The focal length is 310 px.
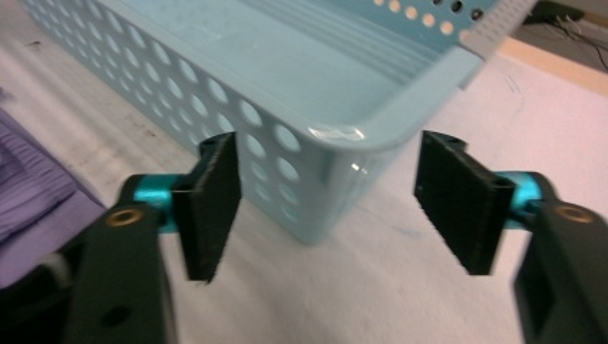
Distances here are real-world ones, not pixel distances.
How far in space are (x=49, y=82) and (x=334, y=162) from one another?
0.213 meters

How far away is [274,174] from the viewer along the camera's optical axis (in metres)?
0.113

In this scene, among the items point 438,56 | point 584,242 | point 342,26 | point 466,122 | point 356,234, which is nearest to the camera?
point 584,242

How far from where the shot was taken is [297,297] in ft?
0.424

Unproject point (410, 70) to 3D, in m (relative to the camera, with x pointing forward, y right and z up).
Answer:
(0.223, 0.077, 0.072)

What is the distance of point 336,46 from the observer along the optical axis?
238mm

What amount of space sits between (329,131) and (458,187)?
0.036 m

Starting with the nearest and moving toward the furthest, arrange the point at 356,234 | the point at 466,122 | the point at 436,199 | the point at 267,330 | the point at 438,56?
1. the point at 436,199
2. the point at 267,330
3. the point at 356,234
4. the point at 466,122
5. the point at 438,56

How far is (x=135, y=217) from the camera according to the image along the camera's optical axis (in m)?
0.068

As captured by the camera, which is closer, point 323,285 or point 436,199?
point 436,199

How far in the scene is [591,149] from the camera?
0.641 ft

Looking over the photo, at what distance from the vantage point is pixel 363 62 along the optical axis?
0.228 metres

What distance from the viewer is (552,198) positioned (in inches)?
2.75

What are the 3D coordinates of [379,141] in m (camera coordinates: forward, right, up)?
(0.075, 0.018, 0.007)

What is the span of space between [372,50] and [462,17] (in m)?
0.064

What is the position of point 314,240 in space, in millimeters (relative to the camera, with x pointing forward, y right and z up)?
(138, 5, -30)

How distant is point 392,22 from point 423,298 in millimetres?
211

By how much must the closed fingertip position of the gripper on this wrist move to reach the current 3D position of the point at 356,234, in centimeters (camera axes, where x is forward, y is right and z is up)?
(3.6, 1.6, -2.3)

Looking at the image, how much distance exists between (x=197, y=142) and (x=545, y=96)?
24.3cm

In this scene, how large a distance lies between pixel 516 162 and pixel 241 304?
0.568 feet

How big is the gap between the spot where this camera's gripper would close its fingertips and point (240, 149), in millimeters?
36

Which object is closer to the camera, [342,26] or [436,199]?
[436,199]

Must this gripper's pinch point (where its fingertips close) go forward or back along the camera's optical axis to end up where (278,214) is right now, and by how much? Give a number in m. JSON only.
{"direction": "forward", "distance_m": 0.027}

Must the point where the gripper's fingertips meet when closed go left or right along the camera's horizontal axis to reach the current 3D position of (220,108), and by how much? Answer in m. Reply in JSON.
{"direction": "left", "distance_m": 0.037}

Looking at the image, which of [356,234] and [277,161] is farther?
[356,234]

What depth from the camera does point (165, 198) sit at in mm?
77

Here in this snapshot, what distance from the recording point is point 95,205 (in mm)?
141
